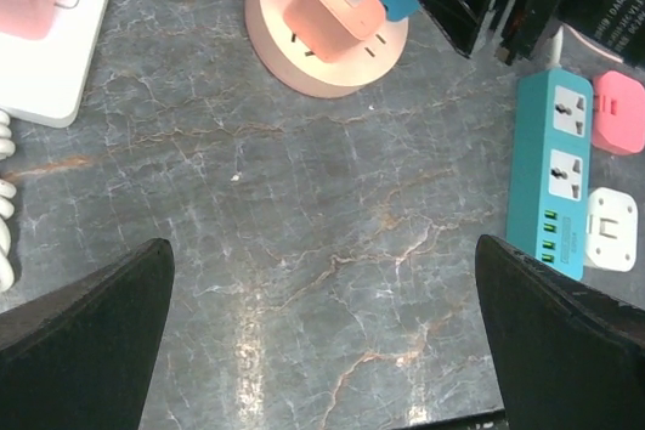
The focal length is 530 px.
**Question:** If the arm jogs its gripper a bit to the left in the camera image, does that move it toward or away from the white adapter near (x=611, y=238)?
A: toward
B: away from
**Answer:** B

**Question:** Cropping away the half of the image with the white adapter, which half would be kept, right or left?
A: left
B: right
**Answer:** A

